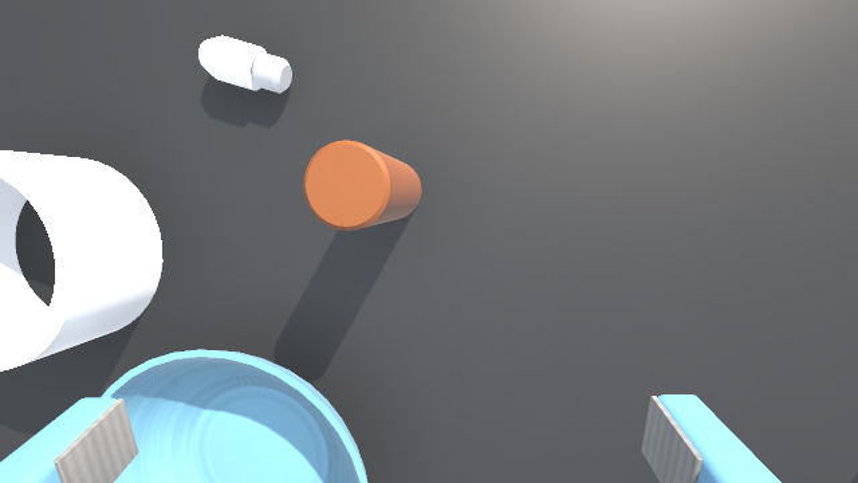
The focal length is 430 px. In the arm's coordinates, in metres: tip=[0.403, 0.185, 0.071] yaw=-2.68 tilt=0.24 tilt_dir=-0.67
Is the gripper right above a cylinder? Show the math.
Cylinder: pixel (358, 187)
Going straight down, the gripper lands at: (441, 292)
Offset right in the picture ≈ -0.018 m
Offset up in the picture ≈ 0.048 m
Picture right, in the arm's axes = (cos(yaw), sin(yaw)) = (cos(-2.68), sin(-2.68)) = (-0.895, -0.445)
Picture up, in the arm's axes = (-sin(yaw), cos(yaw)) = (0.445, -0.895)
Move = offset right * picture right + offset up * picture up = -0.018 * (-0.895, -0.445) + 0.048 * (0.445, -0.895) = (0.037, -0.035) m
Target = tip + move = (0.403, 0.185) + (0.037, -0.035) = (0.440, 0.150) m
Distance to move = sqrt(0.037^2 + (-0.035)^2) = 0.051 m
Lined up (within 0.02 m)? 0.051 >= 0.02, so no
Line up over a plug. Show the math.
Plug: pixel (244, 65)
Going straight down, the gripper lands at: (441, 292)
Offset right in the picture ≈ -0.081 m
Offset up in the picture ≈ 0.102 m
Picture right, in the arm's axes = (cos(yaw), sin(yaw)) = (cos(-2.68), sin(-2.68)) = (-0.895, -0.445)
Picture up, in the arm's axes = (-sin(yaw), cos(yaw)) = (0.445, -0.895)
Move = offset right * picture right + offset up * picture up = -0.081 * (-0.895, -0.445) + 0.102 * (0.445, -0.895) = (0.118, -0.055) m
Target = tip + move = (0.403, 0.185) + (0.118, -0.055) = (0.521, 0.130) m
Distance to move = sqrt(0.118^2 + (-0.055)^2) = 0.130 m
Already lined up (within 0.02 m)? 0.130 >= 0.02, so no
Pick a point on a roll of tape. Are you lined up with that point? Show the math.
Roll of tape: pixel (87, 254)
Going straight down, the gripper lands at: (441, 292)
Offset right in the picture ≈ -0.141 m
Offset up in the picture ≈ 0.023 m
Picture right, in the arm's axes = (cos(yaw), sin(yaw)) = (cos(-2.68), sin(-2.68)) = (-0.895, -0.445)
Picture up, in the arm's axes = (-sin(yaw), cos(yaw)) = (0.445, -0.895)
Move = offset right * picture right + offset up * picture up = -0.141 * (-0.895, -0.445) + 0.023 * (0.445, -0.895) = (0.136, 0.042) m
Target = tip + move = (0.403, 0.185) + (0.136, 0.042) = (0.539, 0.227) m
Distance to move = sqrt(0.136^2 + 0.042^2) = 0.142 m
Lined up (within 0.02 m)? 0.142 >= 0.02, so no
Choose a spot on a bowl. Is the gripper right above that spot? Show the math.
Bowl: pixel (232, 423)
Going straight down, the gripper lands at: (441, 292)
Offset right in the picture ≈ -0.106 m
Offset up in the picture ≈ -0.068 m
Picture right, in the arm's axes = (cos(yaw), sin(yaw)) = (cos(-2.68), sin(-2.68)) = (-0.895, -0.445)
Picture up, in the arm's axes = (-sin(yaw), cos(yaw)) = (0.445, -0.895)
Move = offset right * picture right + offset up * picture up = -0.106 * (-0.895, -0.445) + (-0.068) * (0.445, -0.895) = (0.065, 0.108) m
Target = tip + move = (0.403, 0.185) + (0.065, 0.108) = (0.468, 0.293) m
Distance to move = sqrt(0.065^2 + 0.108^2) = 0.126 m
Lined up (within 0.02 m)? 0.126 >= 0.02, so no
